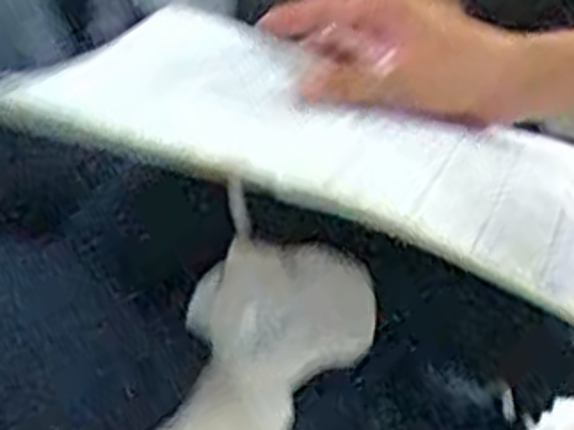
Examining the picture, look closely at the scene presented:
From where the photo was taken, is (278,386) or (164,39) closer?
(278,386)

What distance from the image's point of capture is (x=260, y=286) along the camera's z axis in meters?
0.54

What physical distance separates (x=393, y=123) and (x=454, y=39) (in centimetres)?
6.9

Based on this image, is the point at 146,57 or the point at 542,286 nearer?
the point at 542,286

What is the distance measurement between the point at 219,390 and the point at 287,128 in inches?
6.62

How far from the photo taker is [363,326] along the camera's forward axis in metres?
0.52

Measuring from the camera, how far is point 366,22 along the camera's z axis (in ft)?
2.09

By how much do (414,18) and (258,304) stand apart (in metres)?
0.20

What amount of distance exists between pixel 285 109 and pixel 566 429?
0.864 feet

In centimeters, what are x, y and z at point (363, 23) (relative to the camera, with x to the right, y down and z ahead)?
(4.6, -11.5, 63.8)

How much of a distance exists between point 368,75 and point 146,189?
0.512ft

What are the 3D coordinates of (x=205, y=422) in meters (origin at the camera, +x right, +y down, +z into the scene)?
(-0.034, 0.087, 0.445)

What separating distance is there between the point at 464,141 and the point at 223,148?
0.14m

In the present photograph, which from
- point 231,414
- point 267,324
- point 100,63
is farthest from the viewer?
point 100,63

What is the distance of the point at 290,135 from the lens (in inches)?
22.75

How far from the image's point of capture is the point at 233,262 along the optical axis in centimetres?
55.4

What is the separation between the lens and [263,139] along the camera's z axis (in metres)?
0.57

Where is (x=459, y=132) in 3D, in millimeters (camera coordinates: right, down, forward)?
(97, -47, 605)

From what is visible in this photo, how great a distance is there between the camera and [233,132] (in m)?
0.57

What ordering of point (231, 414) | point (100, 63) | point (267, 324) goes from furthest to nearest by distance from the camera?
1. point (100, 63)
2. point (267, 324)
3. point (231, 414)

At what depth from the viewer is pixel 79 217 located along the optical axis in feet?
1.75

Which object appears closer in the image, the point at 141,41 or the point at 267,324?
the point at 267,324

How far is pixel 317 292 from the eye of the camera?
535 millimetres
